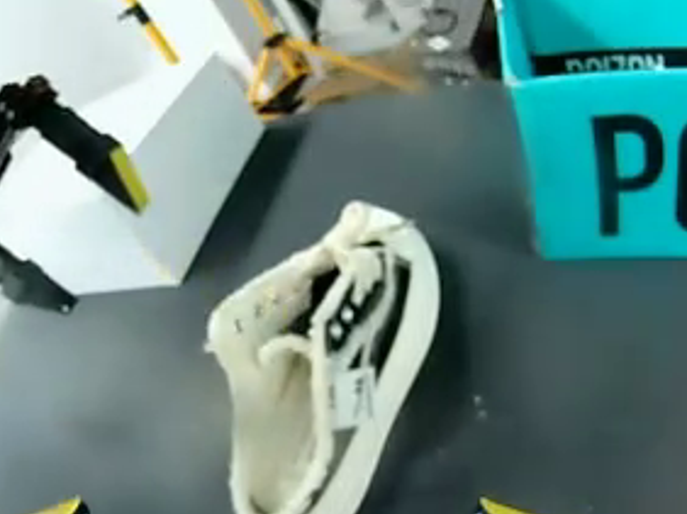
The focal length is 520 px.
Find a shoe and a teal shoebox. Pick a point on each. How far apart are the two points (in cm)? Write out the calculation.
Shoe: pixel (317, 344), depth ≈ 28.8 cm
Teal shoebox: pixel (668, 3), depth ≈ 32.8 cm
Gap in the image plane ≈ 49.7 cm
Depth gap = 32.8 - 28.8 = 4.0 cm
Distance = √(gap in the image plane² + depth gap²) = √(49.7² + 4.0²) = 49.9 cm
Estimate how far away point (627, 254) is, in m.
0.316
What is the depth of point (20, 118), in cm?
25.1
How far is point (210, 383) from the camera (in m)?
0.450
